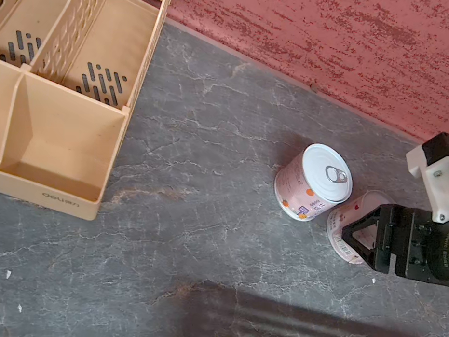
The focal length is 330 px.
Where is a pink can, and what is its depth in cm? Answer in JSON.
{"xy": [315, 180], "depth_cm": 38.7}
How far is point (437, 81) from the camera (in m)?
0.55
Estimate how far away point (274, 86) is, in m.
0.52
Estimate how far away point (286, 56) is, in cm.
54.7
